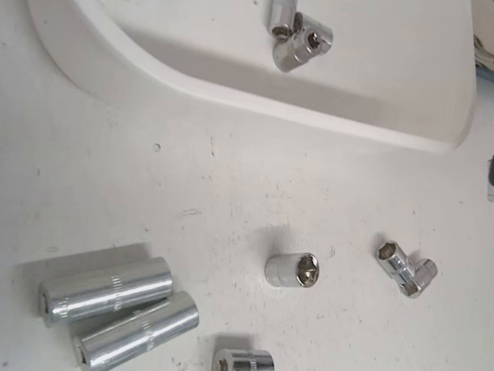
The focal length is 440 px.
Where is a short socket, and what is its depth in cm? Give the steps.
Pixel: (241, 368)
Edge pixels: (212, 369), (274, 369)
Apparent size = 274 - 212 = 62 px
Physical size ~ 3.0 cm
Distance = focal length * physical size / apparent size = 440 * 3.0 / 62 = 21.3 cm
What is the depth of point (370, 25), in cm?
31.8
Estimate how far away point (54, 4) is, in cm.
14.4
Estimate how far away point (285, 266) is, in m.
0.230
